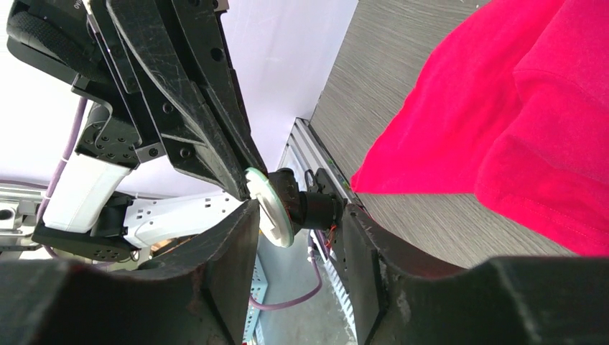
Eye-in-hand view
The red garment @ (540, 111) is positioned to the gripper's right.
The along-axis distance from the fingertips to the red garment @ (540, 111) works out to 3.2 in.
